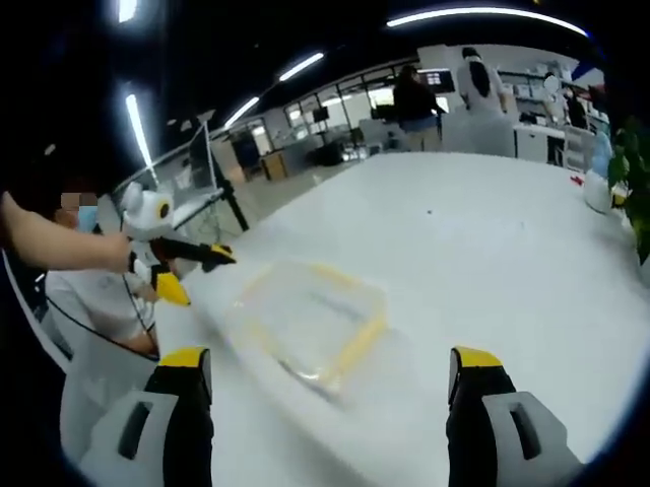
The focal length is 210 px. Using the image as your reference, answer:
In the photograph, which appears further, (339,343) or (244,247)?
(244,247)

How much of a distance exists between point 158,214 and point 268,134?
17.262 ft

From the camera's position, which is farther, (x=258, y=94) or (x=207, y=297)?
(x=258, y=94)

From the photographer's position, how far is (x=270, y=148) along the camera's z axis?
4670 mm

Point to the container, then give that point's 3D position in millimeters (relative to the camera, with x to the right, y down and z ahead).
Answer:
(308,322), at (-27, 99, 283)

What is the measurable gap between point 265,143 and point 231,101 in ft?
4.728

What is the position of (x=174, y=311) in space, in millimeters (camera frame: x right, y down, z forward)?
(-360, 145, 394)

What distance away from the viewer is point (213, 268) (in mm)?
506

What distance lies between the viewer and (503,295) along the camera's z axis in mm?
206

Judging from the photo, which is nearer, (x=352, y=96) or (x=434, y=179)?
(x=434, y=179)

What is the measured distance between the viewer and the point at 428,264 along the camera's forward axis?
305mm

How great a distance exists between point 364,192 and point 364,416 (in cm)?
58.7

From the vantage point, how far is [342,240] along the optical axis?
43.2cm

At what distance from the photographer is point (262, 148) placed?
183.18 inches

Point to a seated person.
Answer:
(87, 283)

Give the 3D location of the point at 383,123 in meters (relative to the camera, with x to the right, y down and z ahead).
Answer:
(0.734, -1.692, 2.449)

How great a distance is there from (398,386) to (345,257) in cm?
24.6

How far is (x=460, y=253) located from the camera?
0.975 ft

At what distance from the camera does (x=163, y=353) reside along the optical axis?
0.287 metres
